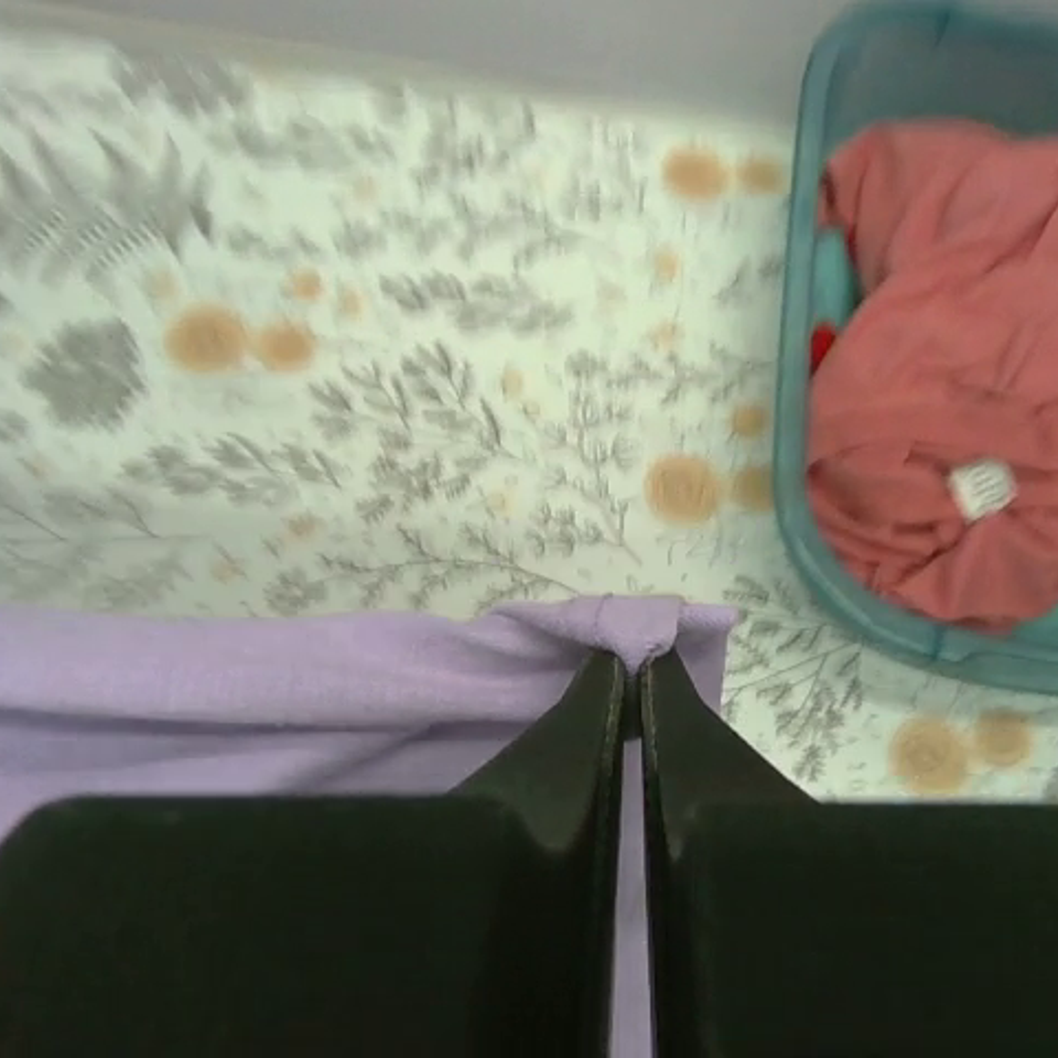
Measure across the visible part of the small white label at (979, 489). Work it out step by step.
Physical size ≈ 2.7 cm
Opposite edges: (955, 497), (1012, 479)
Size in pixels = √((1012 - 955)² + (497 - 479)²) = 60 px
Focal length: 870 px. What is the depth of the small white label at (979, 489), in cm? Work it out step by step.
Distance from the camera = focal length · physical size / size in pixels = 870 · 2.7 / 60 = 39.1 cm
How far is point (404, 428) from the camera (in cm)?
44.8
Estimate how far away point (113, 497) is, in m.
0.421
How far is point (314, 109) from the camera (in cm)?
50.3
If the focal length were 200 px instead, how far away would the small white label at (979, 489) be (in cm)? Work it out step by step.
Distance from the camera = focal length · physical size / size in pixels = 200 · 2.7 / 60 = 9.0 cm
